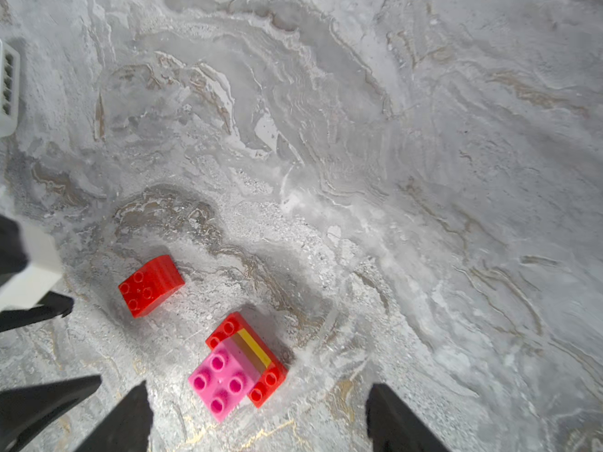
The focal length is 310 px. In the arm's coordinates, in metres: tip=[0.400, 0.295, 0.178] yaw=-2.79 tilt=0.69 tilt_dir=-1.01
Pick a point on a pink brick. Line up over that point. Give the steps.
Pink brick: at (225, 378)
Spot straight below the gripper: (297, 338)
Offset right in the image ≈ -0.041 m
Offset up in the image ≈ -0.015 m
Image right, in the arm's axes = (cos(yaw), sin(yaw)) = (cos(-2.79), sin(-2.79)) = (-0.939, -0.344)
Image up, in the arm's axes = (-sin(yaw), cos(yaw)) = (0.344, -0.939)
Move = offset right × image right + offset up × image up = -0.041 × (-0.939, -0.344) + (-0.015) × (0.344, -0.939) = (0.033, 0.028) m
New position = tip + move = (0.400, 0.295) + (0.033, 0.028) = (0.433, 0.323) m
Distance to move = √(0.033² + 0.028²) = 0.043 m
Lined up before the move (within 0.02 m)? 0.043 ≥ 0.02, so no
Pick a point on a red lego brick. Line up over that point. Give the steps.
Red lego brick: at (157, 281)
Spot straight below the gripper: (297, 338)
Offset right in the image ≈ -0.120 m
Offset up in the image ≈ 0.043 m
Image right, in the arm's axes = (cos(yaw), sin(yaw)) = (cos(-2.79), sin(-2.79)) = (-0.939, -0.344)
Image up, in the arm's axes = (-sin(yaw), cos(yaw)) = (0.344, -0.939)
Move = offset right × image right + offset up × image up = -0.120 × (-0.939, -0.344) + 0.043 × (0.344, -0.939) = (0.127, 0.001) m
New position = tip + move = (0.400, 0.295) + (0.127, 0.001) = (0.527, 0.296) m
Distance to move = √(0.127² + 0.001²) = 0.127 m
Lined up before the move (within 0.02 m)? 0.127 ≥ 0.02, so no
